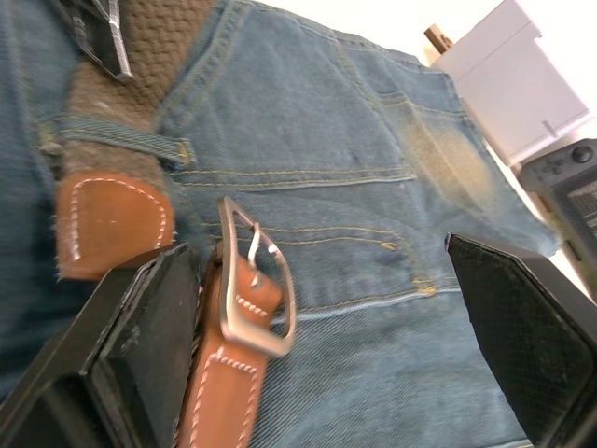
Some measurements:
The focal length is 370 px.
Between the buckle at (256, 281) and the point at (544, 61), the more distant from the lens is the point at (544, 61).
In this image, the depth of the point at (545, 208) is roughly 48.2 cm.
The estimated distance from the buckle at (256, 281) to the point at (426, 320) is 12.8 cm.
The camera's distance to the point at (426, 320) comes out to 20.0 cm.
The picture puts the point at (256, 150) at a depth of 19.2 cm.
Of the point at (324, 181) and the point at (23, 139), the shallower in depth is the point at (23, 139).
From the lens, the point at (39, 256) is about 10.1 cm away.
